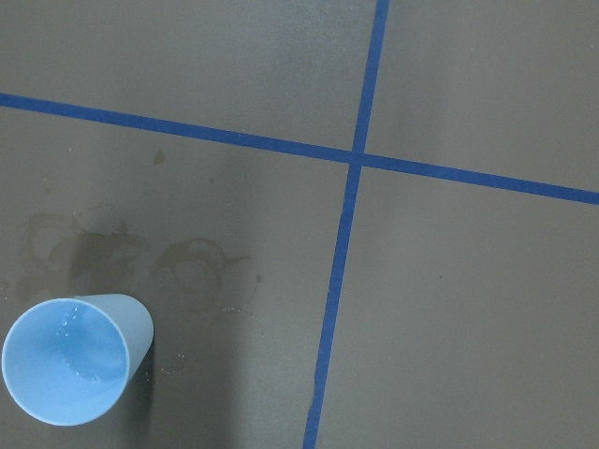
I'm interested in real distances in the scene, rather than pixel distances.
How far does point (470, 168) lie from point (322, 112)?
0.419 feet

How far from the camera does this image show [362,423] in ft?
1.141

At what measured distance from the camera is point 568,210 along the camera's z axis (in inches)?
13.82

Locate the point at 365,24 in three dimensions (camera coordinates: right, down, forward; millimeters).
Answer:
(53, -159, 345)

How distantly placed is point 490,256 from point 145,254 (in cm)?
27.7

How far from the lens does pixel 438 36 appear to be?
0.347 m

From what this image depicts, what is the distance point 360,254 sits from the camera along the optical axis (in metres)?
0.347

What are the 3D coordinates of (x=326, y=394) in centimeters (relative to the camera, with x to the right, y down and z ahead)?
(2.1, 13.8, 34.7)

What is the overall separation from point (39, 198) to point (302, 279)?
0.217m

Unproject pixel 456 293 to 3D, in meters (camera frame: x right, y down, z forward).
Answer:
(0.127, 0.057, 0.349)

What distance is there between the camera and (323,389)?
0.347m

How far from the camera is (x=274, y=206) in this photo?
345 mm

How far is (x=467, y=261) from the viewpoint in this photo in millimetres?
349

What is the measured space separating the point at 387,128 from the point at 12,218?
30.5cm

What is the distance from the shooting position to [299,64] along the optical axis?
344mm

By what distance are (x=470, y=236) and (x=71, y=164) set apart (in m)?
0.323

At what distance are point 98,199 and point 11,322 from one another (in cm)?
11.9

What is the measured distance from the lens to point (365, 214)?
1.137 feet
